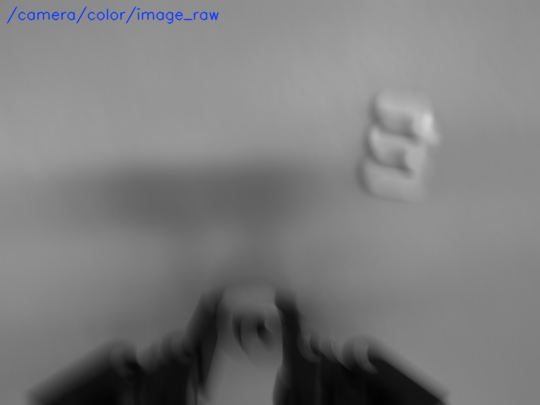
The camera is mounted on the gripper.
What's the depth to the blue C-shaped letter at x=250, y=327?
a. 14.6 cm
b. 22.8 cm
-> a. 14.6 cm
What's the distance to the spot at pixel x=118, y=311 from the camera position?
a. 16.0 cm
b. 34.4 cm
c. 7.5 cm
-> a. 16.0 cm
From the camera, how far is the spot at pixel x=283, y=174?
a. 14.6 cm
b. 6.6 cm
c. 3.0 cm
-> a. 14.6 cm
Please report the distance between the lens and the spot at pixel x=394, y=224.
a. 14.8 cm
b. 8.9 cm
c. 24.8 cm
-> a. 14.8 cm
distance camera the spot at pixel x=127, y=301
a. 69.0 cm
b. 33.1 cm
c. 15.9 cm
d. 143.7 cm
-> c. 15.9 cm
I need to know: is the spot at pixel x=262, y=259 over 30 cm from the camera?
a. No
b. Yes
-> a. No
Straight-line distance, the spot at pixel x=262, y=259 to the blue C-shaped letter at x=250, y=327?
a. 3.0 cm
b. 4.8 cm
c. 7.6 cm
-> a. 3.0 cm
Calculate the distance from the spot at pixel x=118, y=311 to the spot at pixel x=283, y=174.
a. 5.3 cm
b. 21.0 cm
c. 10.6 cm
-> c. 10.6 cm
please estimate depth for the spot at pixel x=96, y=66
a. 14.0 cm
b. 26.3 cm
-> a. 14.0 cm
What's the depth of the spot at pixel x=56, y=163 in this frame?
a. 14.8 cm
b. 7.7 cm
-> a. 14.8 cm
